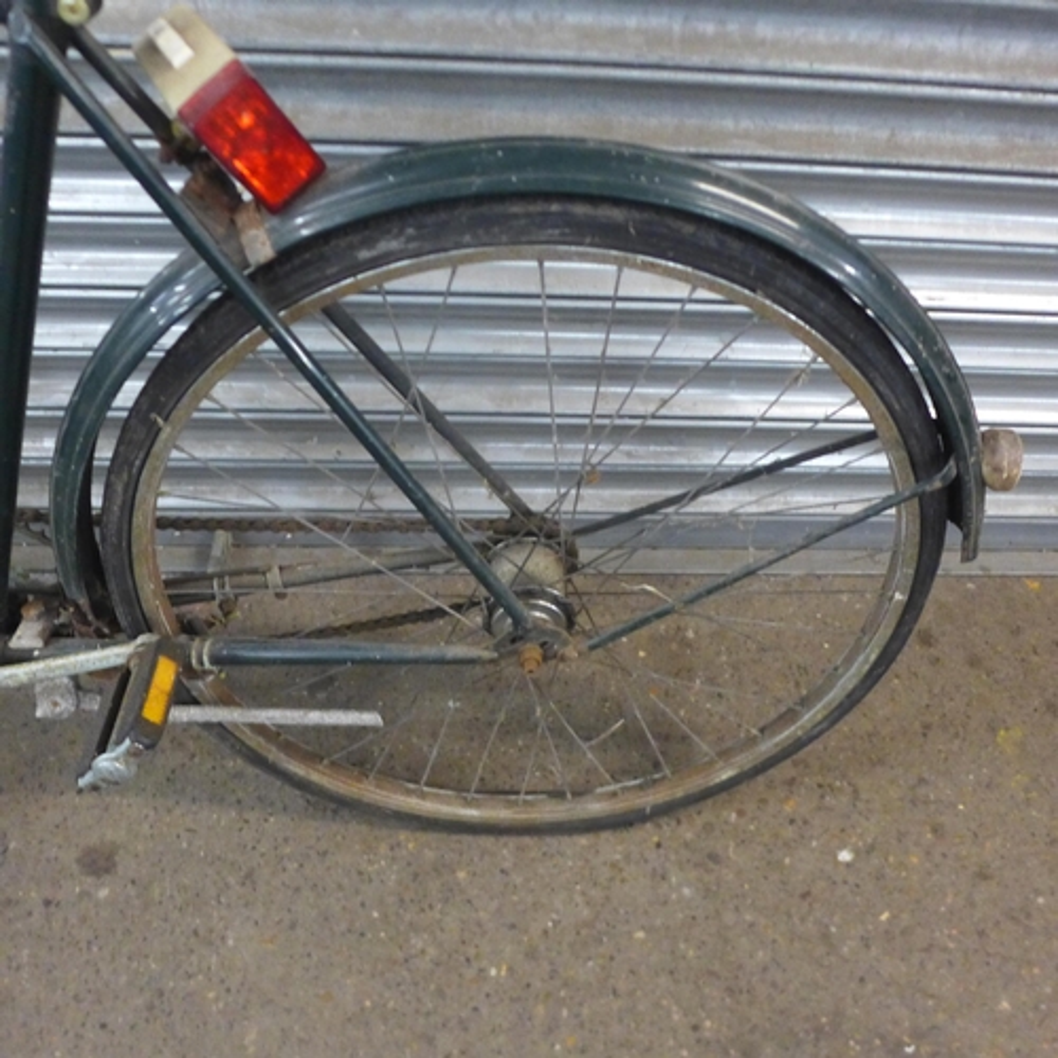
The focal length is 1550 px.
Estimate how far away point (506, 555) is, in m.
1.15
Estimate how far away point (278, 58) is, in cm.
107.4
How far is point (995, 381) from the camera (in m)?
1.30
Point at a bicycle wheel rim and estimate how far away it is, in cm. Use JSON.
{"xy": [665, 775], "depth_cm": 123.9}
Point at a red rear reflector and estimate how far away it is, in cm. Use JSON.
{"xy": [250, 136], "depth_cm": 86.6}
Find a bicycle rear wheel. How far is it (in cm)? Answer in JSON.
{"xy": [566, 496], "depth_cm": 125.2}
